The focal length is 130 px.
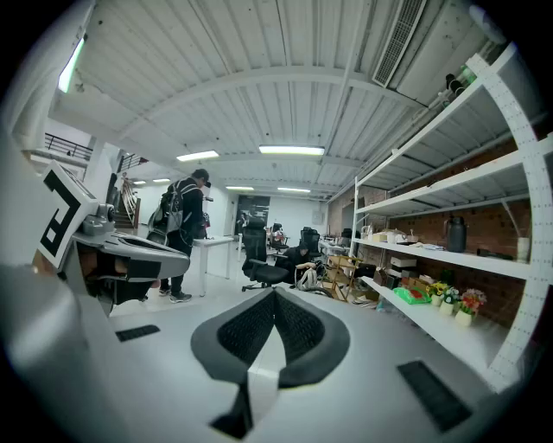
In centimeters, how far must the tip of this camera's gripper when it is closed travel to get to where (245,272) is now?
165.0

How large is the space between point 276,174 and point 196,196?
349.1 cm

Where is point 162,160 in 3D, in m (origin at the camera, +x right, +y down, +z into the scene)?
(-3.664, -2.081, 3.184)

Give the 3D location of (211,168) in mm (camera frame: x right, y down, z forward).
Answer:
(-2230, -1970, 4086)

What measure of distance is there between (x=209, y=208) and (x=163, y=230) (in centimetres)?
391.7

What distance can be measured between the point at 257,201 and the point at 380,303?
5.107 m

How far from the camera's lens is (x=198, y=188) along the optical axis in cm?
127.3

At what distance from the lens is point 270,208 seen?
5.353 metres

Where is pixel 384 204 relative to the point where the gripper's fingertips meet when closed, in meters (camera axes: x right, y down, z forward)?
(1.110, -0.257, 0.984)

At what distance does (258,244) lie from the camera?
190.2cm

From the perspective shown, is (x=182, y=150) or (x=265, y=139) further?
(x=182, y=150)

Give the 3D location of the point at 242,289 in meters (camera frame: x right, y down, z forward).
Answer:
(-0.495, 0.977, 1.826)

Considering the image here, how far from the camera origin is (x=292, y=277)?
237.2 centimetres

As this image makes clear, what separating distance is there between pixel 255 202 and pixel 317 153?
12.069 ft

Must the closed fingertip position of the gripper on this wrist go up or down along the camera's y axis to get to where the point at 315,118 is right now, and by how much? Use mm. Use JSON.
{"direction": "up", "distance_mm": 1780}

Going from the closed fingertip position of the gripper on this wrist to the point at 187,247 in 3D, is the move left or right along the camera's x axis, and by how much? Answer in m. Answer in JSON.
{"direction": "left", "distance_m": 0.976}

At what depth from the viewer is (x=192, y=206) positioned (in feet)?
4.029

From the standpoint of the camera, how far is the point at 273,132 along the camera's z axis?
7.282 feet

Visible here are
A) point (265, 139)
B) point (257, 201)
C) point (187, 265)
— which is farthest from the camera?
point (257, 201)

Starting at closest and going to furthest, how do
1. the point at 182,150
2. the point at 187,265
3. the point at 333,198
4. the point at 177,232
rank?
the point at 187,265 < the point at 177,232 < the point at 182,150 < the point at 333,198

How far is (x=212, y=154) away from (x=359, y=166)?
331.6 cm

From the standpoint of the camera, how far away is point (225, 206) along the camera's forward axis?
5.128 m

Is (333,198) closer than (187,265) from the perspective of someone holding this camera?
No

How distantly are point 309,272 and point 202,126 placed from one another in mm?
3414

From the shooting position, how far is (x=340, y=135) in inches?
79.08

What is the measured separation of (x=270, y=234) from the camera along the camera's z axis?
14.598ft

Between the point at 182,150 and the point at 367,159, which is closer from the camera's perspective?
the point at 367,159
